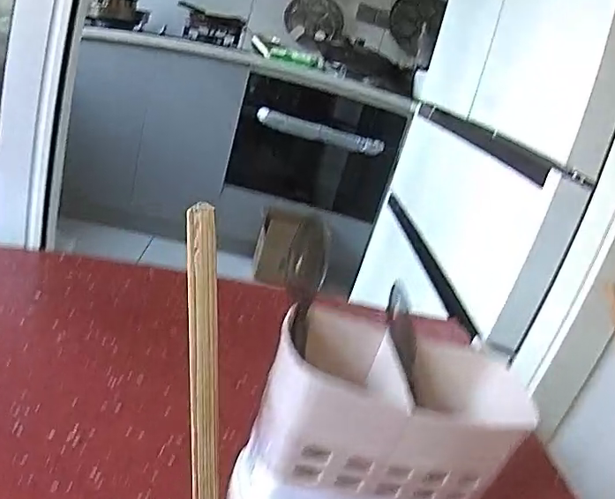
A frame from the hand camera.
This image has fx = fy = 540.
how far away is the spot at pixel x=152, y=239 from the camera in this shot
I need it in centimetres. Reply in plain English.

From where the picture was taken, the spot at pixel x=152, y=239 is about 207 cm away.

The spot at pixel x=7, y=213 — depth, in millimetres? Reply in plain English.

The spot at pixel x=7, y=213 is at a depth of 590 mm.

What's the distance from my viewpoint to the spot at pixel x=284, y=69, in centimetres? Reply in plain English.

The spot at pixel x=284, y=69 lies at roughly 192 cm from the camera.

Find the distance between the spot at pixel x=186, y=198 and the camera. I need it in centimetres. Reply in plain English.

The spot at pixel x=186, y=198 sits 208 cm from the camera.

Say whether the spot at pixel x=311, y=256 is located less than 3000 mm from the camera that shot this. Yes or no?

yes

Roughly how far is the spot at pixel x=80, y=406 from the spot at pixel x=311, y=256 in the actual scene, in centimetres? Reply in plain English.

From the spot at pixel x=80, y=406 to the spot at pixel x=311, y=256 it is 165 cm.

